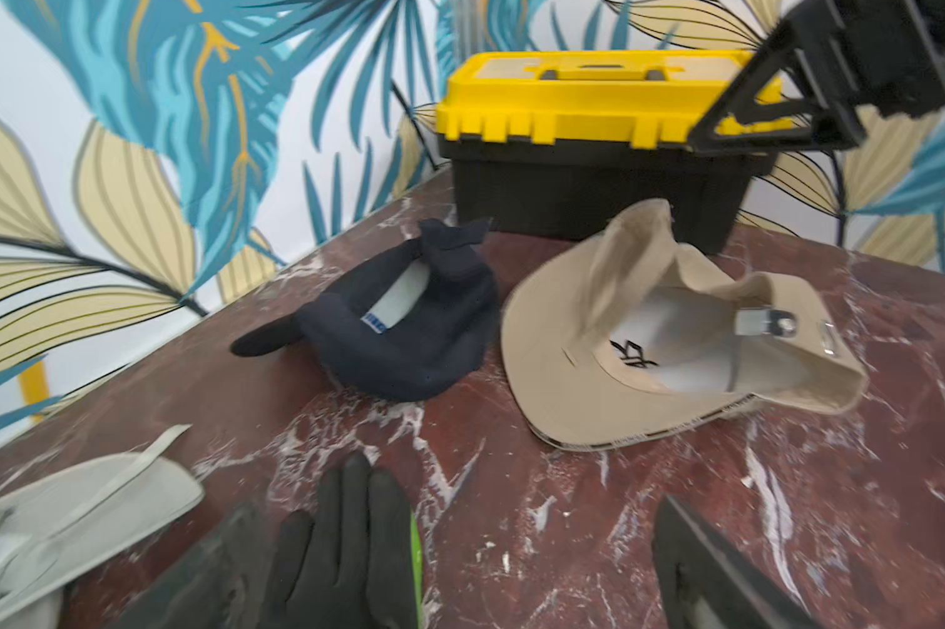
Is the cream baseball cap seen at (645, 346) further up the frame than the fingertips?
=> Yes.
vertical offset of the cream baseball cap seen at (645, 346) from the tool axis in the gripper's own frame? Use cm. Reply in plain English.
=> The up/down offset of the cream baseball cap seen at (645, 346) from the tool axis, in the gripper frame, is 13.0 cm down.
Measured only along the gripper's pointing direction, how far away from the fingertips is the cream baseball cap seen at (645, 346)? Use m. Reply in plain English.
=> In the gripper's forward direction, the gap from the tips to the cream baseball cap seen at (645, 346) measures 0.240 m.
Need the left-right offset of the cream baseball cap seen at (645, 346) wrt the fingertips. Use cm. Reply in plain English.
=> The left-right offset of the cream baseball cap seen at (645, 346) with respect to the end effector is 16.3 cm right.
